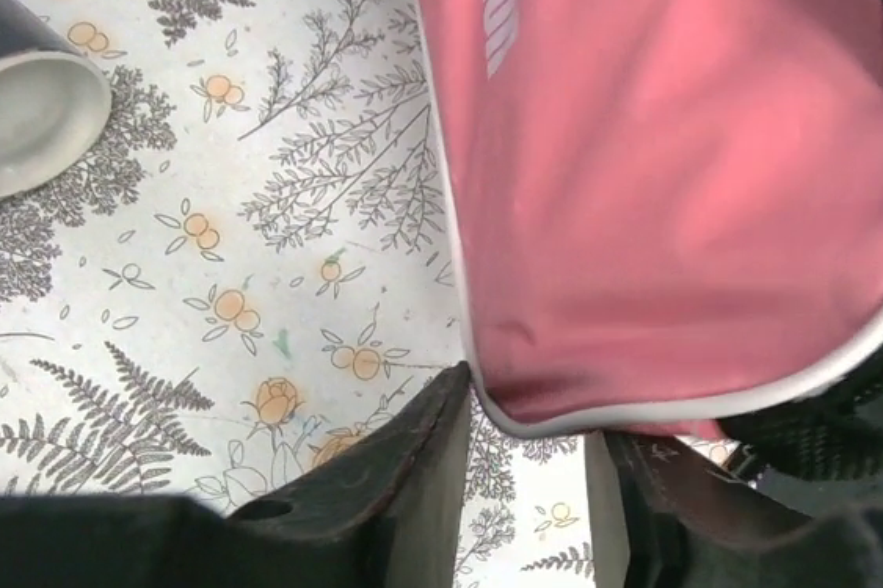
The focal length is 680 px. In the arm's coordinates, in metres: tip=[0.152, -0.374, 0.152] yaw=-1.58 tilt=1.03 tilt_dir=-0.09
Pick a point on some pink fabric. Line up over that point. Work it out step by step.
Pink fabric: at (675, 91)
Spot straight below the gripper: (532, 391)
Offset right in the image ~ 0.018 m
Offset up in the image ~ 0.048 m
Image right, in the arm's axes = (cos(yaw), sin(yaw)) = (cos(-1.58), sin(-1.58)) = (-0.009, -1.000)
Image up, in the arm's axes = (-sin(yaw), cos(yaw)) = (1.000, -0.009)
Move = offset right * image right + offset up * image up = 0.018 * (-0.009, -1.000) + 0.048 * (1.000, -0.009) = (0.048, -0.018) m
New position = tip + move = (0.152, -0.374) + (0.048, -0.018) = (0.200, -0.392) m
Distance to move = sqrt(0.048**2 + (-0.018)**2) = 0.051 m
Lined up already (within 0.02 m)? 0.051 >= 0.02, so no
